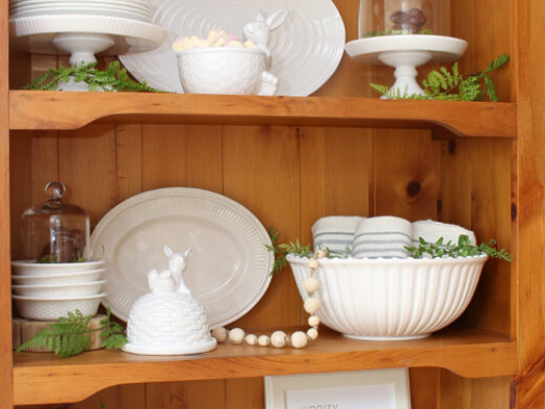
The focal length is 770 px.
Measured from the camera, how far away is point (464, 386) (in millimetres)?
1559

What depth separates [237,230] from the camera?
151 cm

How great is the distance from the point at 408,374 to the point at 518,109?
22.8 inches

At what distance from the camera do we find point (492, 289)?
1.46 meters

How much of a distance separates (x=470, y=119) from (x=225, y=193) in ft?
1.62

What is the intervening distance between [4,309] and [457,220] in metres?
0.91

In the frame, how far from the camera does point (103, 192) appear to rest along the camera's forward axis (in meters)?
1.47

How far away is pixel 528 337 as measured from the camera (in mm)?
1358

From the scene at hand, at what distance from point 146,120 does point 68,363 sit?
46cm

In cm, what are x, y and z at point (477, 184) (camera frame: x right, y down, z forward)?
(40, -4, 151)

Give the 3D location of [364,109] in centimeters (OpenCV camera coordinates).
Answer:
(15, -16, 130)

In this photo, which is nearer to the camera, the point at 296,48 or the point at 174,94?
the point at 174,94

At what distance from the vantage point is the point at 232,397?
1537mm

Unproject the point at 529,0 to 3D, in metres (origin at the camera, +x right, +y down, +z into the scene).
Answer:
(0.45, -0.36, 1.38)

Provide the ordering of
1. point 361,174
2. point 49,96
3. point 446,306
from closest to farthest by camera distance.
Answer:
1. point 49,96
2. point 446,306
3. point 361,174

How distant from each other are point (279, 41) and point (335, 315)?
21.7 inches

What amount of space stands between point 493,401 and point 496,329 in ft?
0.44

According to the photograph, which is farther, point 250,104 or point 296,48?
point 296,48

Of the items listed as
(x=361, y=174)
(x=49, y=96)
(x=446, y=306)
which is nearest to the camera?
(x=49, y=96)

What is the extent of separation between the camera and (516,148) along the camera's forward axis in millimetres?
1365

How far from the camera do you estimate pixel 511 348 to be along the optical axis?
136 cm

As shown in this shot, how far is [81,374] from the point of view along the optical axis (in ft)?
3.82
